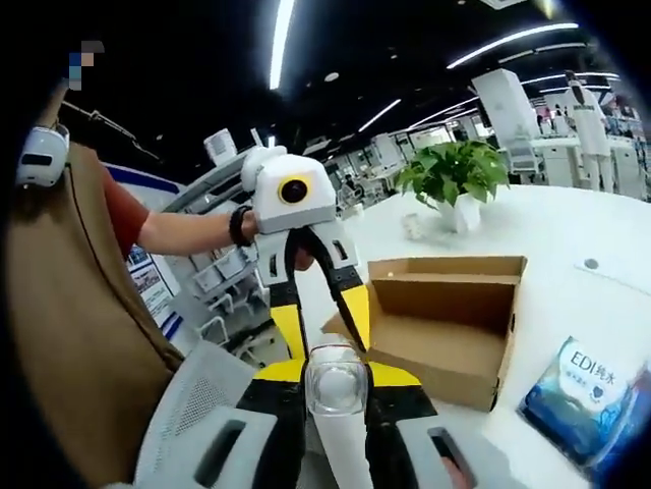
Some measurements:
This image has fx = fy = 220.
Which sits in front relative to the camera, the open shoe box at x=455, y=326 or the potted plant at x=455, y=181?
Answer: the open shoe box
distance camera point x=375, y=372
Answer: 9.0 centimetres
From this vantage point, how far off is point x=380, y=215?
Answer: 132.8 centimetres
